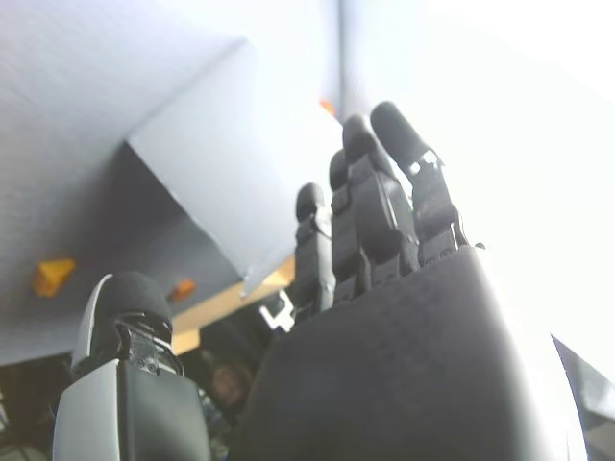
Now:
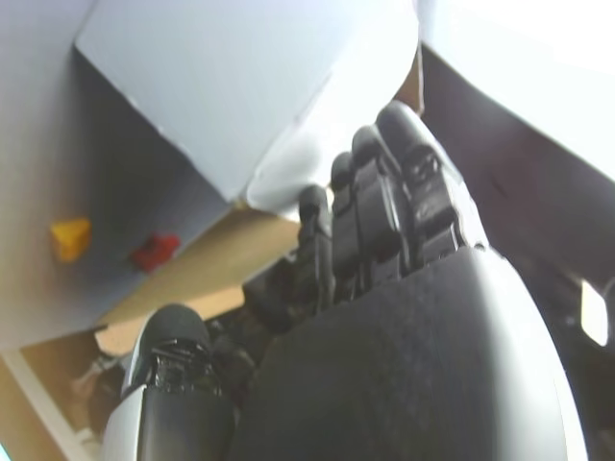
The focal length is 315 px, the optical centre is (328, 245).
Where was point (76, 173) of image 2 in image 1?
[82, 223]
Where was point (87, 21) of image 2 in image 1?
[140, 127]
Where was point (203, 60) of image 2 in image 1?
[235, 183]
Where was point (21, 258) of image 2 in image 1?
[3, 290]
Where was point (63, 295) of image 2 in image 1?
[19, 325]
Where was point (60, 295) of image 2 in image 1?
[15, 325]
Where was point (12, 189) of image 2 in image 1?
[28, 233]
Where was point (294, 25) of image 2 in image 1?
[300, 178]
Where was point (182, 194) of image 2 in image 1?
[154, 243]
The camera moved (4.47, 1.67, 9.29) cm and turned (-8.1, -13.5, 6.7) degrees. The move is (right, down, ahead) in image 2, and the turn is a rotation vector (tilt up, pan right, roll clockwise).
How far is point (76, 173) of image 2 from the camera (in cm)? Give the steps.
Match in image 1: (82, 223)
Lens distortion: small
Corrected for the turn = (82, 223) rotated by (8.1, 13.5, -6.7) degrees = (179, 205)
Shift in x = 179 - 76 = 103 px
Pixels from centre = 179 - 328 = -149 px
Depth = (focal length · move right - pixels from centre · move ahead) / shift = (315 · 4.47 - (-149) · 9.29) / 103 = (1408.05 - (-1384.21)) / 103 = 2792.26 / 103 = 27.1 cm
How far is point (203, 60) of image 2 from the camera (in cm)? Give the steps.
Match in image 1: (235, 183)
Lens distortion: small
Corrected for the turn = (235, 183) rotated by (8.1, 13.5, -6.7) degrees = (301, 146)
Shift in x = 301 - 203 = 98 px
Pixels from centre = 301 - 328 = -27 px
Depth = (focal length · move right - pixels from centre · move ahead) / shift = (315 · 4.47 - (-27) · 9.29) / 98 = (1408.05 - (-250.83)) / 98 = 1658.88 / 98 = 16.9 cm
